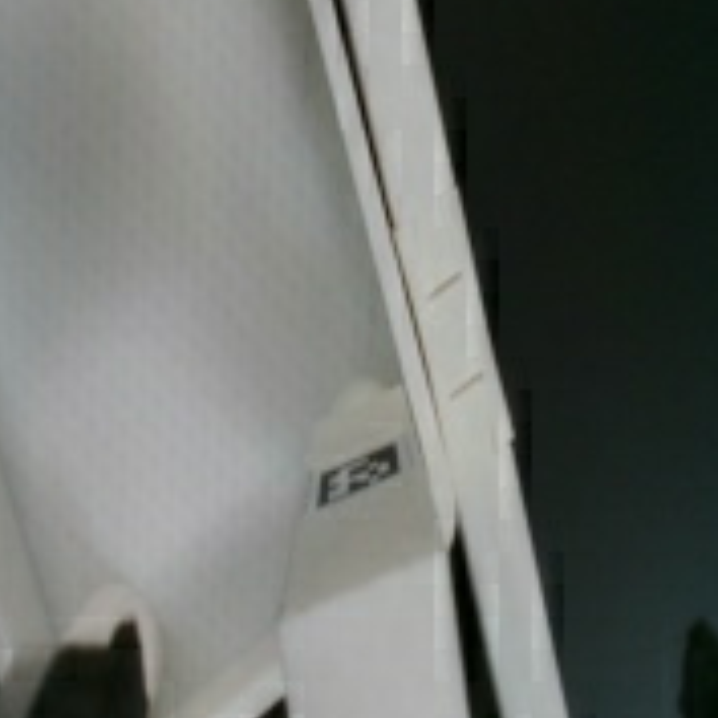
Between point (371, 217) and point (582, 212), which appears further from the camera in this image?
point (582, 212)

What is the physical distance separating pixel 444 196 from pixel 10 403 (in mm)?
165

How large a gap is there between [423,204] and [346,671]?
10.6 centimetres

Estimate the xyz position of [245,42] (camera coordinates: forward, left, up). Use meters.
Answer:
(0.231, 0.041, 0.064)

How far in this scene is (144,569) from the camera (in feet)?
0.812

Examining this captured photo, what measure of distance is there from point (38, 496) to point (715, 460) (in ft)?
0.853

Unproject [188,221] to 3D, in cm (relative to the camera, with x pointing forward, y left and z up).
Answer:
(23.7, 6.3, 2.9)

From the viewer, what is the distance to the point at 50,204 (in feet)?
0.775

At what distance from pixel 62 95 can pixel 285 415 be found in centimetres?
10.2

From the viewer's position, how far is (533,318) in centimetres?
24.3

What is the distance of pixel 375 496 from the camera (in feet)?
0.508

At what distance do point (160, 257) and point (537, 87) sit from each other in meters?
0.144

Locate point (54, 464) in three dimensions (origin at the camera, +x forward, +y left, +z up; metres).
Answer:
(0.244, 0.114, -0.022)

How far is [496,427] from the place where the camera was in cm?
21.5

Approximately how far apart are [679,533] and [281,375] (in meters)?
0.160

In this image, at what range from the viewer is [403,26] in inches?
8.03

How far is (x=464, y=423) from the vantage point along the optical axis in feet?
0.705

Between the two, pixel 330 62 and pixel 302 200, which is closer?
pixel 330 62

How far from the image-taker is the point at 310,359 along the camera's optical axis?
0.792 ft

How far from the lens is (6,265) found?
23.8cm
